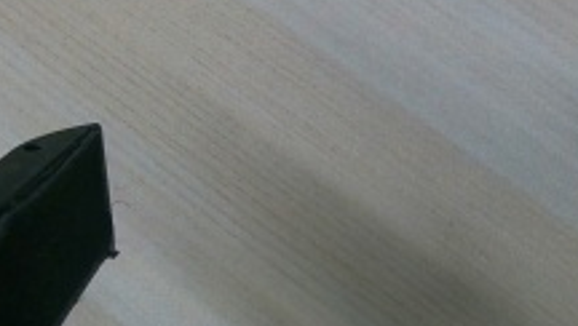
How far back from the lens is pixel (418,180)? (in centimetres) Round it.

Approximately 14 cm.

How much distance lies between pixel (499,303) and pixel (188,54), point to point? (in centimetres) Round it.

Approximately 10 cm.

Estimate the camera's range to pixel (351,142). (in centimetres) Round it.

Approximately 14 cm.

